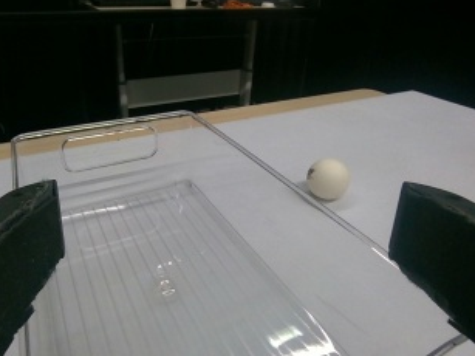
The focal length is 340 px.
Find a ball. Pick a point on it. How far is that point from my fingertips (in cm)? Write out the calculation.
Where the fingertips would meet: at (225, 192), depth ≈ 11.4 cm
Ball: at (328, 177), depth ≈ 32.0 cm
Ahead = object depth − fingertip depth = 32.0 − 11.4 = 20.6 cm
Right of the fingertips ≈ 11.7 cm
Down from the fingertips ≈ -0.1 cm
Total distance = √(ahead² + right² + down²) = √(20.6² + 11.7² + (-0.1)²) = 23.7 cm
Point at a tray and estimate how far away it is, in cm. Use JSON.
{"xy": [178, 240], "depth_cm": 28.7}
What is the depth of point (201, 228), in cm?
30.2
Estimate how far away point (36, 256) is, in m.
0.074
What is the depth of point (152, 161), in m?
0.408
